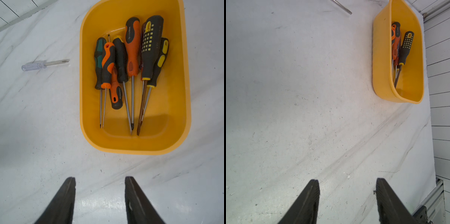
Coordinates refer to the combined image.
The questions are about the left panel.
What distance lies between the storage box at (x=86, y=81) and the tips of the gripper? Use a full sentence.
Distance from the claw tips to the storage box at (x=86, y=81) is estimated at 17 centimetres.
